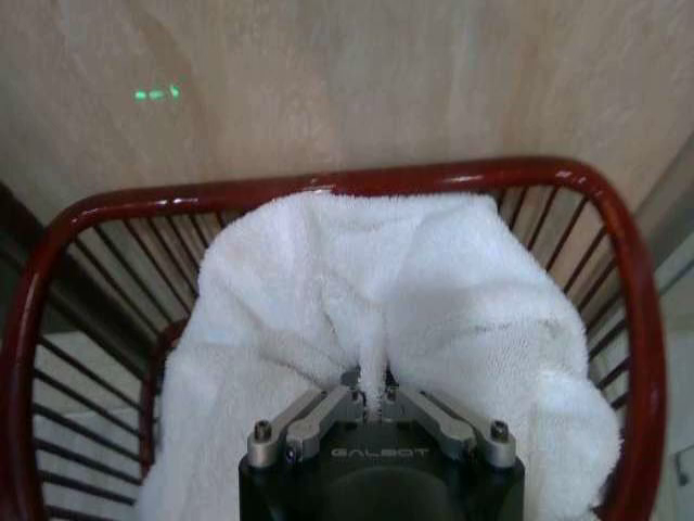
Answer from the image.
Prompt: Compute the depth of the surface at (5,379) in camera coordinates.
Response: ~20.1 centimetres

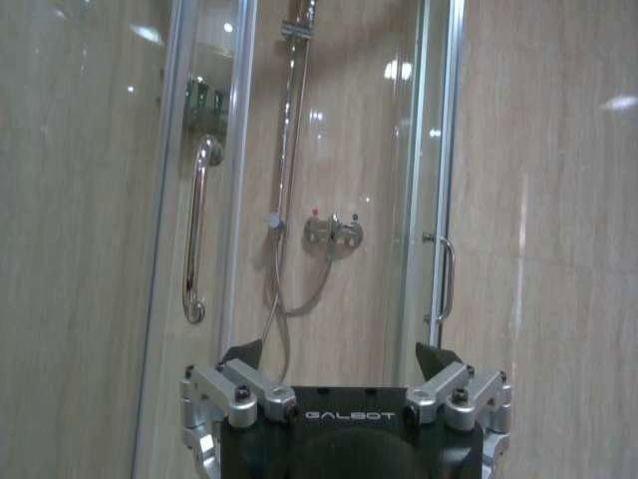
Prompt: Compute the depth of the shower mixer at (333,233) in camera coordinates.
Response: ~112.5 centimetres

